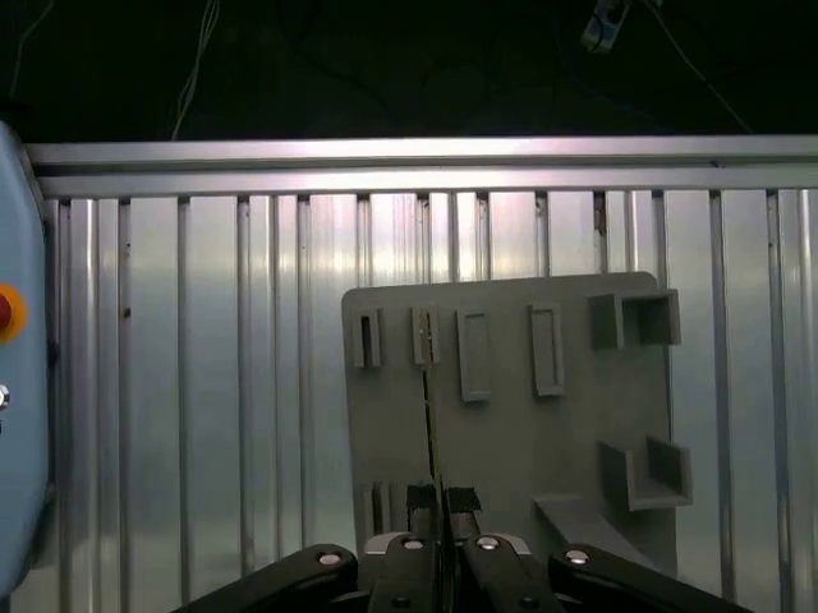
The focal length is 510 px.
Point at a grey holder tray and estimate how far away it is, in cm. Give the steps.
Location: (552, 364)
Edge pixels: (352, 439), (667, 421)
Apparent size = √((667 - 352)² + (439 - 421)²) = 316 px
Physical size ≈ 20.5 cm
Depth = focal length · physical size / apparent size = 510 · 20.5 / 316 = 33.1 cm
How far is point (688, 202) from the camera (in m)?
0.342
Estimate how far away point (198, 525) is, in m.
0.329
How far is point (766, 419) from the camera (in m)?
0.337
